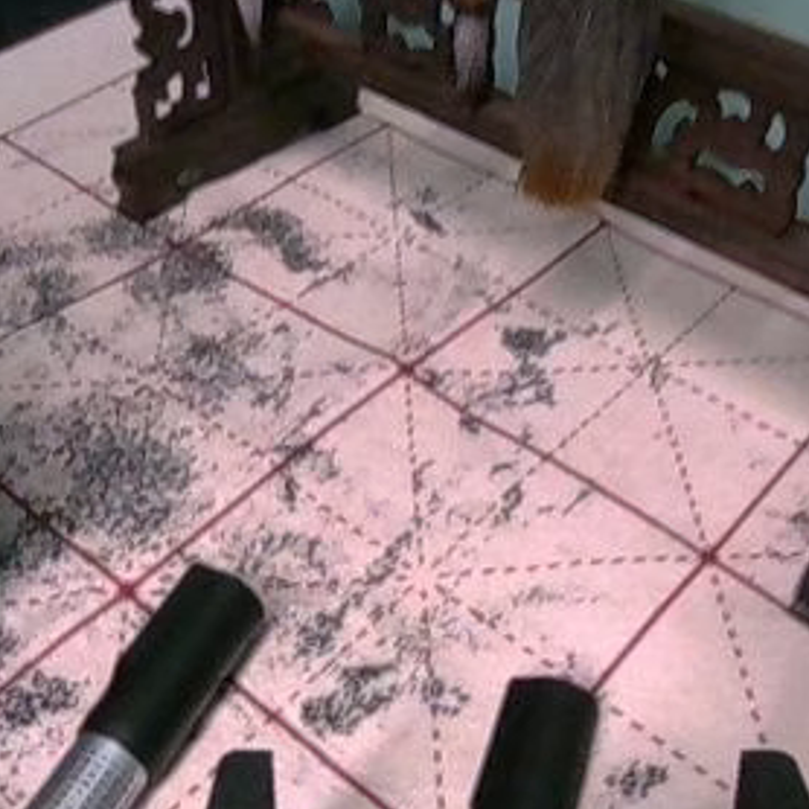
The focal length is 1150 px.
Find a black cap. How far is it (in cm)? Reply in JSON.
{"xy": [528, 790], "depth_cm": 21.7}
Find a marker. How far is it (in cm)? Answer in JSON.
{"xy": [190, 644], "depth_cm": 24.0}
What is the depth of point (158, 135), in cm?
36.6
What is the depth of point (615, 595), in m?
0.270
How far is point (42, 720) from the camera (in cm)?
24.6
